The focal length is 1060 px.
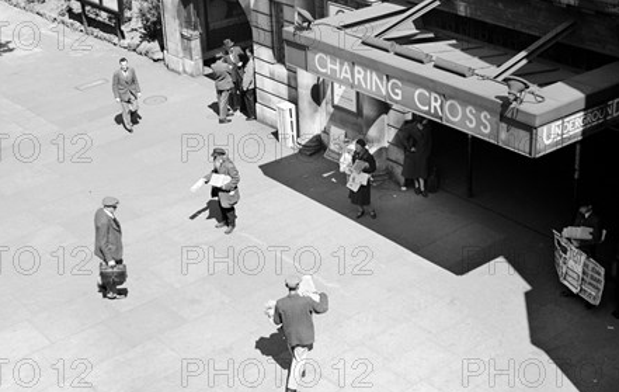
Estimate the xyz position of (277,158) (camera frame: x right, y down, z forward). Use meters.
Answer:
(-0.70, -0.82, 22.76)

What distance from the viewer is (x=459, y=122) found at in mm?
15742

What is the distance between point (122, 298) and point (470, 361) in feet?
19.5

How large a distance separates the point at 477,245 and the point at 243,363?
5121 millimetres

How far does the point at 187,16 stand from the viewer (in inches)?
1097

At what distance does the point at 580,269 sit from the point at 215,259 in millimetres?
6303

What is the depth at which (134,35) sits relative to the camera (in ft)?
102

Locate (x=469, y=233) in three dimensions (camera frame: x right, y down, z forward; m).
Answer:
(2.87, 0.68, 18.92)

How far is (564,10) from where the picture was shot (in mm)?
16313

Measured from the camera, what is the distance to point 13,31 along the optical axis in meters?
33.3

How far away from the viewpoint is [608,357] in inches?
601

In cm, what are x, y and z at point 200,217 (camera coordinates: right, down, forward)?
(-209, 40, 2022)

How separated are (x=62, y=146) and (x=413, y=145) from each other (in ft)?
28.2

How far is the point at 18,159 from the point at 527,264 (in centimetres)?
1178

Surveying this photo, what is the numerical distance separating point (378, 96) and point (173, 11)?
12.0 m

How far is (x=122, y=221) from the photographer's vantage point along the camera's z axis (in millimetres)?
20203

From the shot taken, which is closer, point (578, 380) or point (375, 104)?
point (578, 380)

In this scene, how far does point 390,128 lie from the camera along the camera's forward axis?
20760 millimetres

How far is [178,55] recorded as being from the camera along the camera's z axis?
28.3 metres

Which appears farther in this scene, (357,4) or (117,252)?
(357,4)

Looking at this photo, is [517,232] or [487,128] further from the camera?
[517,232]
